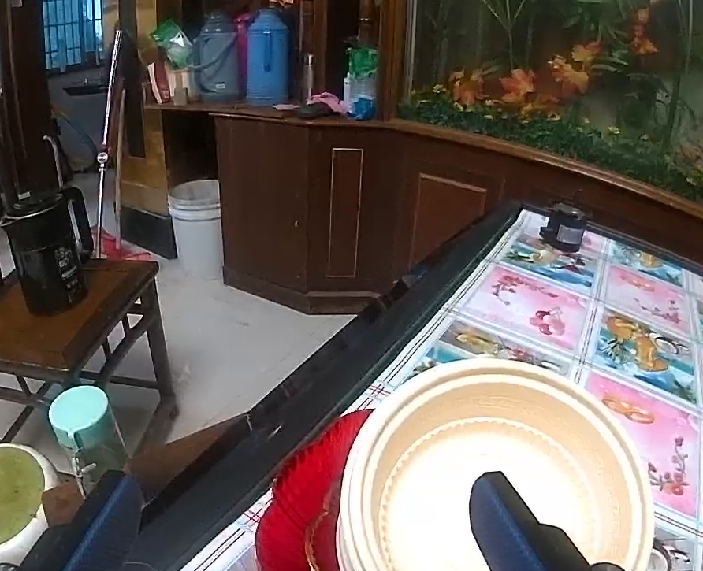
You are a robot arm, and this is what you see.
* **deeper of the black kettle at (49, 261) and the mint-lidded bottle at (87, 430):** the black kettle
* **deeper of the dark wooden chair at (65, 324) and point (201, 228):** point (201, 228)
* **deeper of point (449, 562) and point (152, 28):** point (152, 28)
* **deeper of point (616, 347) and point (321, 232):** point (321, 232)
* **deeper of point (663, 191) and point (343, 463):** point (663, 191)
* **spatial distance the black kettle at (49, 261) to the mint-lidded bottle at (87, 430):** 24.6 inches
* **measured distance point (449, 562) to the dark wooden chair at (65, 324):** 35.6 inches
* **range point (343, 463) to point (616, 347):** 13.6 inches
